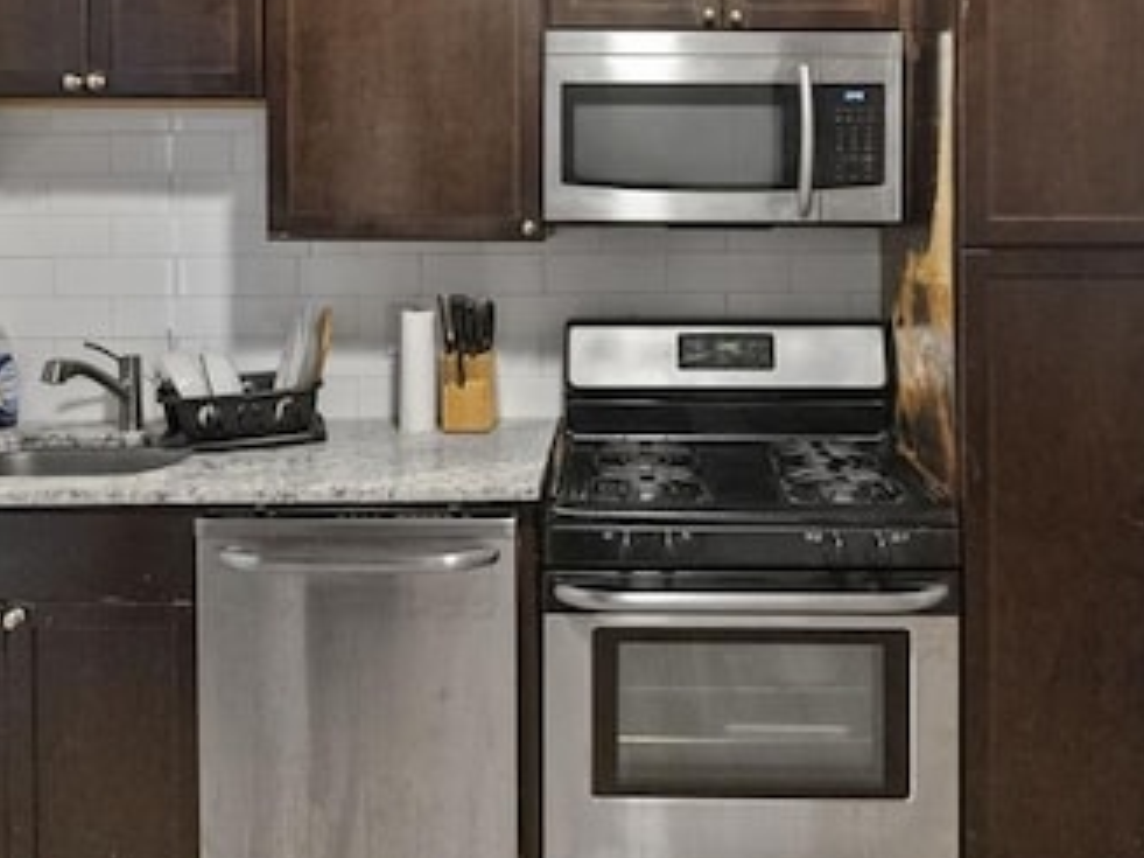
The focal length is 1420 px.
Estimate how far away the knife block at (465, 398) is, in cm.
305.7
